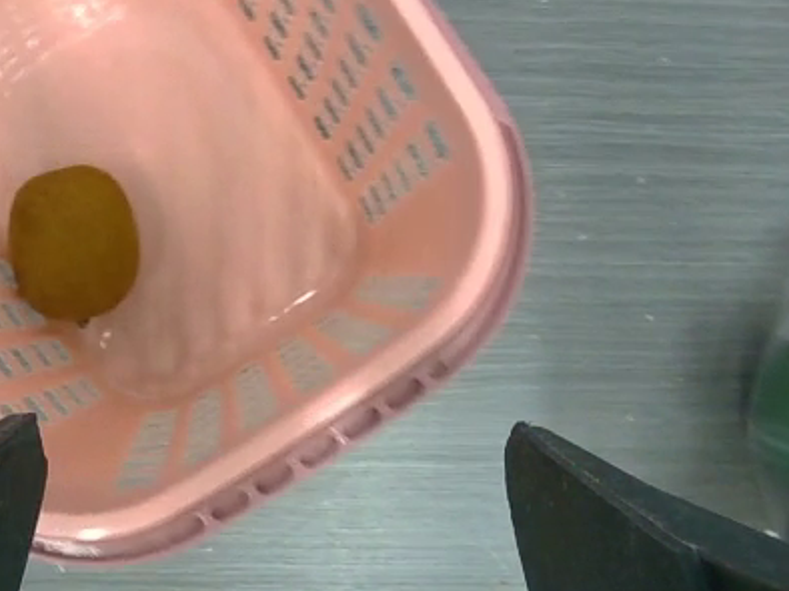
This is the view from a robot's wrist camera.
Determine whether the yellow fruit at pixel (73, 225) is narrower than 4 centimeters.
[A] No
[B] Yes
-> A
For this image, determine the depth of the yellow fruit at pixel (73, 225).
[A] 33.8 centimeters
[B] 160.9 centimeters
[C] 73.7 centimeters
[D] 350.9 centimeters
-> A
